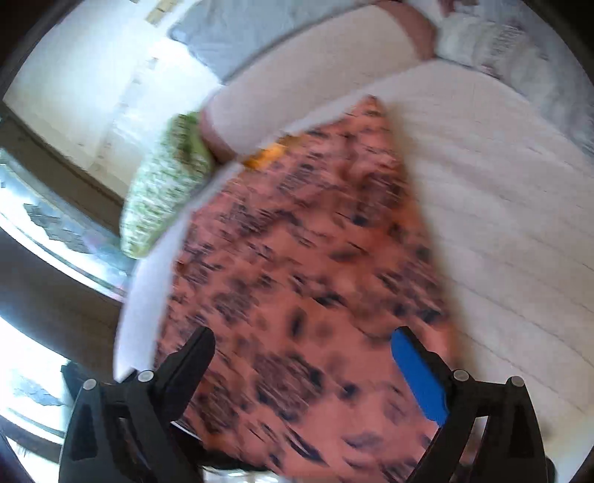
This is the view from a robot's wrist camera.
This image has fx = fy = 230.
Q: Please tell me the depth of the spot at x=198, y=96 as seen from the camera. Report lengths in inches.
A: 27.2 in
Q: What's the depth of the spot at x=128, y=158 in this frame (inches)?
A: 34.6 in
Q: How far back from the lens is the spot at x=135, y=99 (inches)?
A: 24.8 in
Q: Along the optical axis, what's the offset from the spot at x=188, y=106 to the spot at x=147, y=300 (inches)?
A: -7.9 in
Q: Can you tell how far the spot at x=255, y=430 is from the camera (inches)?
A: 7.3 in
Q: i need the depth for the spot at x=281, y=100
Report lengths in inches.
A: 20.2 in
